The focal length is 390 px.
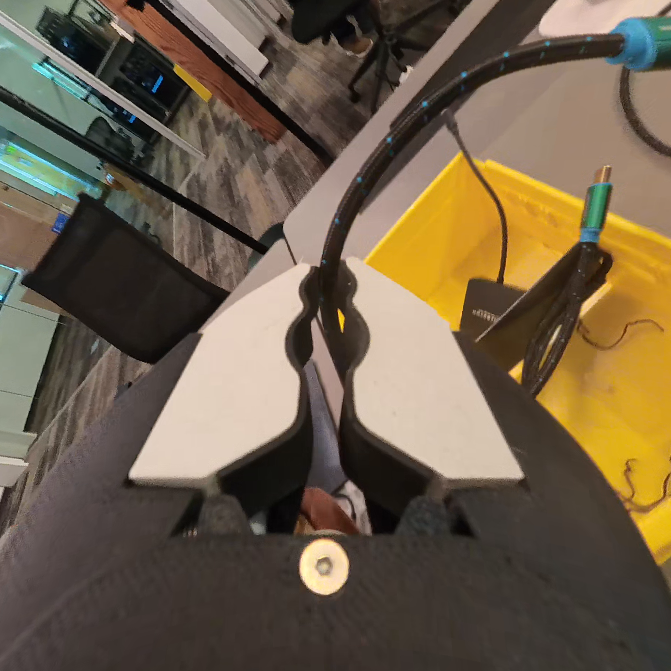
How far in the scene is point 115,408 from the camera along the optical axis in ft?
0.248

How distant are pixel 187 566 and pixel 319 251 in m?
0.629

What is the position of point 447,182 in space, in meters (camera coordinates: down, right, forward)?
(-0.150, 0.109, 0.370)

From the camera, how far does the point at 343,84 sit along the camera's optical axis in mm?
2334

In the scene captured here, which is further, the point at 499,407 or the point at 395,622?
the point at 499,407

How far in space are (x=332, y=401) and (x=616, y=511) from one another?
18.53 inches

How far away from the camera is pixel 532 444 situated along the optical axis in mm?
71

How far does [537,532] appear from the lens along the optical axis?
0.196 ft

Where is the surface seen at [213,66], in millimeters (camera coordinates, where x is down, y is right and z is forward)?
(-1684, -764, 2253)

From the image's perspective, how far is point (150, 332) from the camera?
1.161 metres

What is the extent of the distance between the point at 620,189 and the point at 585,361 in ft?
0.547

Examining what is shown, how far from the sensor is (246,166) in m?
2.973

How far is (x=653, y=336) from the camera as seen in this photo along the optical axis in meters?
0.303

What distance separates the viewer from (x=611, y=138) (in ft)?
1.222

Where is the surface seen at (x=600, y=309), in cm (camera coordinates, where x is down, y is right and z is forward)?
(-2.4, 22.2, 33.3)

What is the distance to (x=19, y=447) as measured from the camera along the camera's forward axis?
13.984 feet

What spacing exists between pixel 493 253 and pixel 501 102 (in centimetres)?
22.8

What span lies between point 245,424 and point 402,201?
53.4 cm

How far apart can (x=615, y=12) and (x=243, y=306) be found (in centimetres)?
57.5
